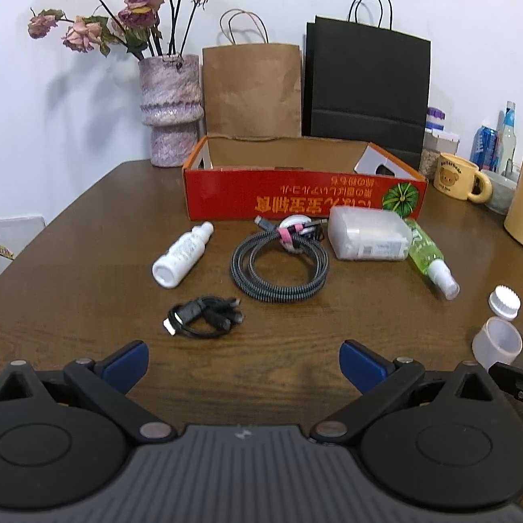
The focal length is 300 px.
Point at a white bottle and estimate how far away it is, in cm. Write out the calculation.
Position in the image: (181, 255)
Edges: (173, 243), (196, 263)
Apparent size = √((196 − 173)² + (263 − 243)²) = 30 px
Physical size ≈ 2.9 cm
Distance from the camera = focal length × physical size ÷ apparent size = 300 × 2.9 ÷ 30 = 29.0 cm
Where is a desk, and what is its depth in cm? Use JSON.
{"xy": [45, 289], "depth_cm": 27.3}
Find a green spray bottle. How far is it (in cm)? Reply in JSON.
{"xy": [429, 257], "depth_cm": 27.7}
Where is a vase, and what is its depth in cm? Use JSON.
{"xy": [169, 111], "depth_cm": 51.7}
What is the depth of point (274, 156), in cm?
55.6
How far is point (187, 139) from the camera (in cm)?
58.2
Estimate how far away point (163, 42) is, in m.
0.53
